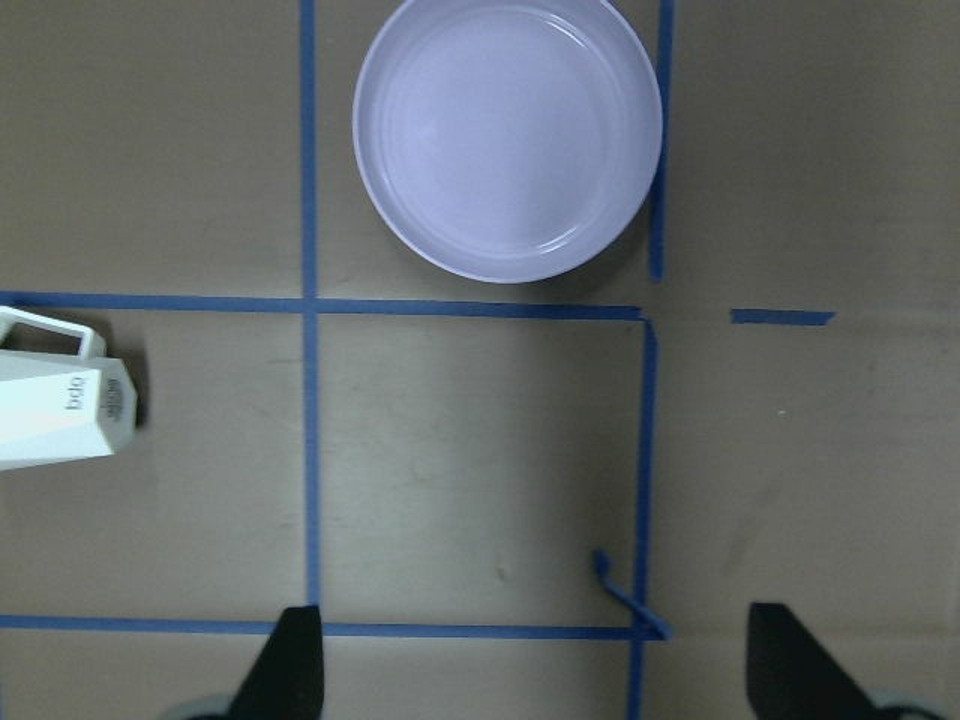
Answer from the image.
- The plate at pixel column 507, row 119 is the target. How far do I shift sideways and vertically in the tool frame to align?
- 0.3 centimetres to the right / 18.8 centimetres up
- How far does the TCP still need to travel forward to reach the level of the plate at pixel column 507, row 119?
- 32.8 centimetres
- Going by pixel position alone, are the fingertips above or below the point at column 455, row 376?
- below
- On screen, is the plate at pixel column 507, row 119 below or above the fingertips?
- above
